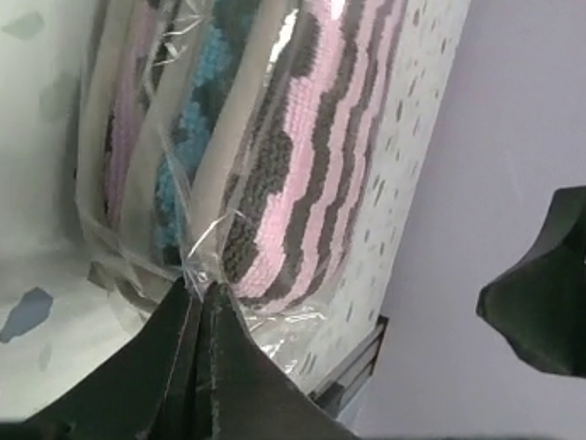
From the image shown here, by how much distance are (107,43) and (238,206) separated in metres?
0.048

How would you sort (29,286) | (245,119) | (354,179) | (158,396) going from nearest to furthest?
(158,396), (245,119), (29,286), (354,179)

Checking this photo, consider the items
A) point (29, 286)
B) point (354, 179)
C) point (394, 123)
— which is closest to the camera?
point (29, 286)

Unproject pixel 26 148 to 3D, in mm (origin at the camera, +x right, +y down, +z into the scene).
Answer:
(-60, -16, 145)

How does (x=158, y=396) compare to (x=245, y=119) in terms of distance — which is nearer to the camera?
(x=158, y=396)

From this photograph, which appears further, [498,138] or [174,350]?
[498,138]

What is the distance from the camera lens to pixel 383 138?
49.4 centimetres

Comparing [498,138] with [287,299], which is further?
[498,138]

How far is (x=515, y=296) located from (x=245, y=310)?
0.188 metres

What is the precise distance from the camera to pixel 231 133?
13.4 cm

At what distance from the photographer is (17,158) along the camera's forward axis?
143mm

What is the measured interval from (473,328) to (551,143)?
0.216 m

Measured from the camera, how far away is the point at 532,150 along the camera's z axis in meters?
0.720

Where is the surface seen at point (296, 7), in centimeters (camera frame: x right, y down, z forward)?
(0.1, -4.3, 13.3)

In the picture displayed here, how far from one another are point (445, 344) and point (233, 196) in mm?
667

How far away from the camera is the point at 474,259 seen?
0.747 meters

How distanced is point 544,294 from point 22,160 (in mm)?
256

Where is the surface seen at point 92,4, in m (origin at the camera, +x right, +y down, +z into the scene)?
(-0.047, -0.051, 0.150)

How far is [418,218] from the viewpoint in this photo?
0.761 meters

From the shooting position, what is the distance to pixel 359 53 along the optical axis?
15.9cm

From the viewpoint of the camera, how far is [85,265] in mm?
181

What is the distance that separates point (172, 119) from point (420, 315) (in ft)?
2.185

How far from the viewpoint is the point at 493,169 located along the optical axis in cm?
73.4
